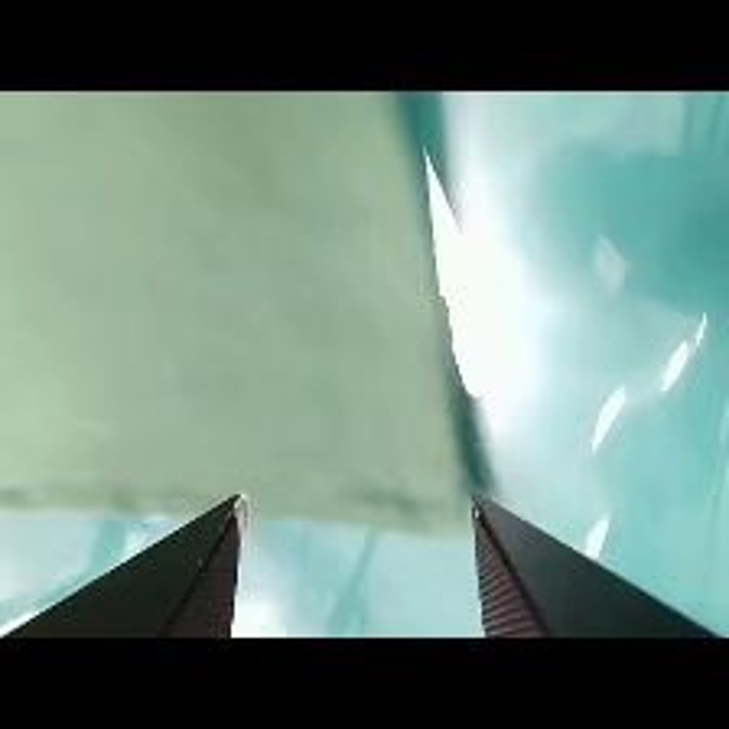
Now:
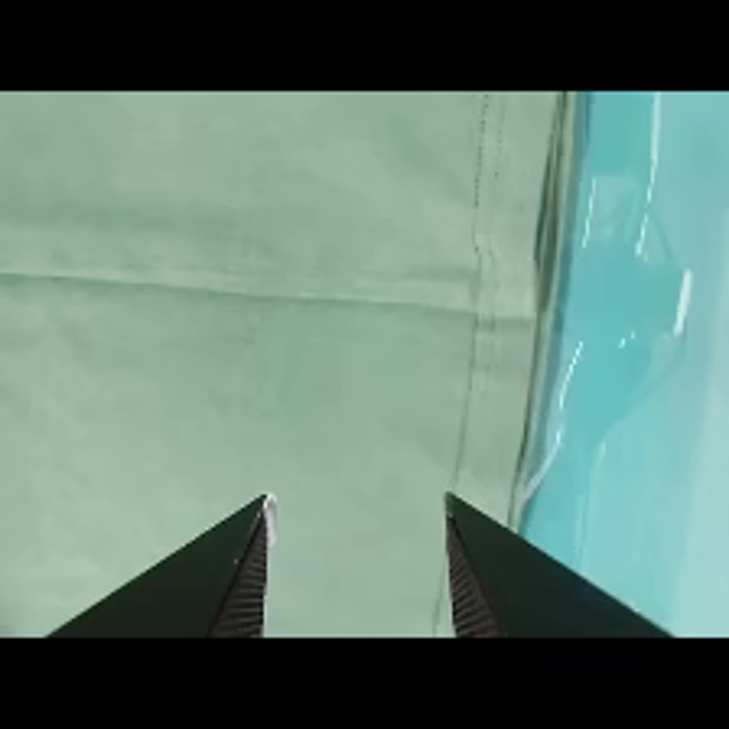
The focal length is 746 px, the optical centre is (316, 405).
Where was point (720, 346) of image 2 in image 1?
out of view
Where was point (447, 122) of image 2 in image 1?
out of view
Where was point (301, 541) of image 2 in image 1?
[199, 334]
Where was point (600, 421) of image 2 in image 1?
out of view
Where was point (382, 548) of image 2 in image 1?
[282, 303]
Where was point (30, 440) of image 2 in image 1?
out of view
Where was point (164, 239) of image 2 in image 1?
out of view
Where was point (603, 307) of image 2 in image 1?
out of view
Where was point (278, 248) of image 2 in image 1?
out of view
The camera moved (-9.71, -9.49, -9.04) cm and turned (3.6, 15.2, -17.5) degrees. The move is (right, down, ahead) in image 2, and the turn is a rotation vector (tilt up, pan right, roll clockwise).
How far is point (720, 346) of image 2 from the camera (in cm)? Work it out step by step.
Same point in image 1: out of view, so can't triangulate
Estimated depth ~ 27.2 cm
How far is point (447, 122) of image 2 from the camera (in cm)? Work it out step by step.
Same point in image 1: out of view, so can't triangulate
Estimated depth ~ 27.1 cm
